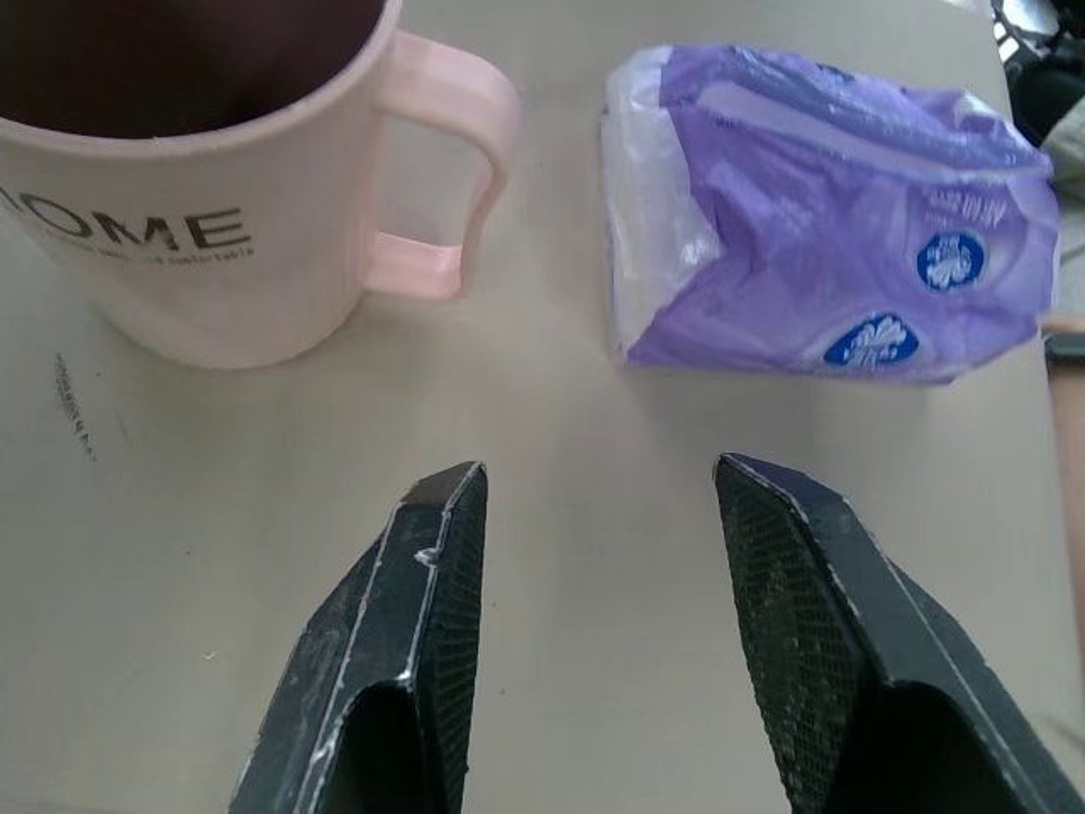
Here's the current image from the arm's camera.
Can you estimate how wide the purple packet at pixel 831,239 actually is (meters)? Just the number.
0.088
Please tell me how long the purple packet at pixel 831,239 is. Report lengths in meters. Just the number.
0.129
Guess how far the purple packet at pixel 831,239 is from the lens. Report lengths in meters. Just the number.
0.170
